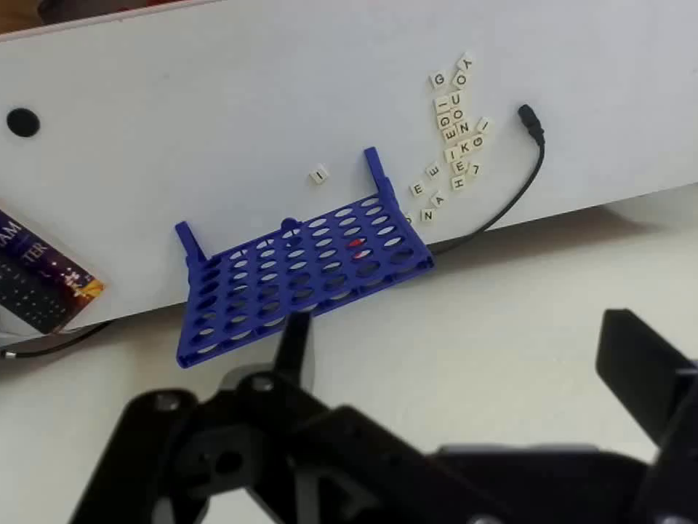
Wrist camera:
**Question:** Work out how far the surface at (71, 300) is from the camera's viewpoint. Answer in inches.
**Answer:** The depth of the surface at (71, 300) is 26.9 inches.

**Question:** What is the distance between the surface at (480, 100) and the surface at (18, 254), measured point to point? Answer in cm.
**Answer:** The distance of the surface at (480, 100) from the surface at (18, 254) is about 60.9 centimeters.

